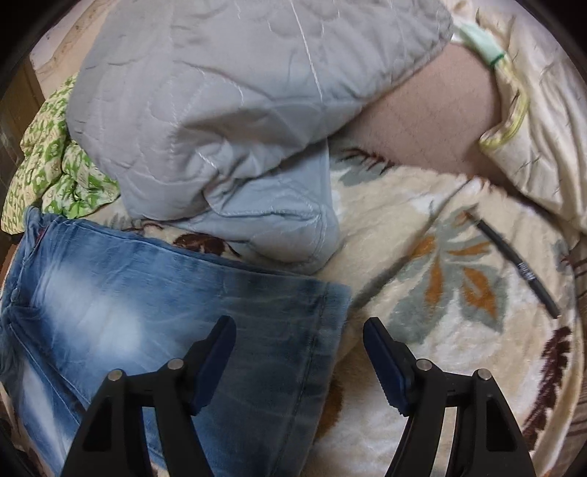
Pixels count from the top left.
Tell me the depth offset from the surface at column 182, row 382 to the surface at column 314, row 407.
The surface at column 314, row 407 is farther from the camera than the surface at column 182, row 382 by 3.8cm.
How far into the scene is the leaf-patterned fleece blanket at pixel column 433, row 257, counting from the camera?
The camera is separated from the leaf-patterned fleece blanket at pixel column 433, row 257 by 15.3cm.
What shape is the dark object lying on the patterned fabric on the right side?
Long, thin and straight, like a stick
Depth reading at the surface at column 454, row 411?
The scene depth at the surface at column 454, row 411 is 9.6cm.
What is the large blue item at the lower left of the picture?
A piece of denim clothing
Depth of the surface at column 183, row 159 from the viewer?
Measured from the camera, the surface at column 183, row 159 is 11.7cm away.
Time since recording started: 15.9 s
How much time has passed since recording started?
15.9 s
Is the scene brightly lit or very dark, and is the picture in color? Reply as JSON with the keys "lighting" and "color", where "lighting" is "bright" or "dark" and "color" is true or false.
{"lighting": "bright", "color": true}
